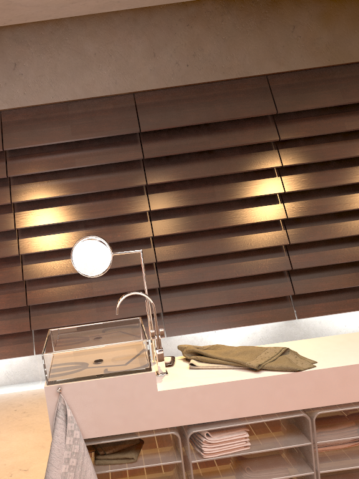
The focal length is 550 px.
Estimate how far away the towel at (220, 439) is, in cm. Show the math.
Opposite edges: (193, 446), (249, 439)
Actual span ≈ 23.0 cm
Span in the image = √((249 − 193)² + (446 − 439)²) = 56 px
Distance = focal length × actual span ÷ span in the image = 550 × 23.0 ÷ 56 = 225.9 cm
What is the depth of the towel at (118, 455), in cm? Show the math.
Opposite edges: (94, 456), (141, 449)
Actual span ≈ 19.5 cm
Span in the image = √((141 − 94)² + (456 − 449)²) = 48 px
Distance = focal length × actual span ÷ span in the image = 550 × 19.5 ÷ 48 = 223.4 cm
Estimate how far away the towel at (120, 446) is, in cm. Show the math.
Opposite edges: (94, 448), (141, 441)
Actual span ≈ 20.2 cm
Span in the image = √((141 − 94)² + (448 − 441)²) = 48 px
Distance = focal length × actual span ÷ span in the image = 550 × 20.2 ÷ 48 = 231.5 cm
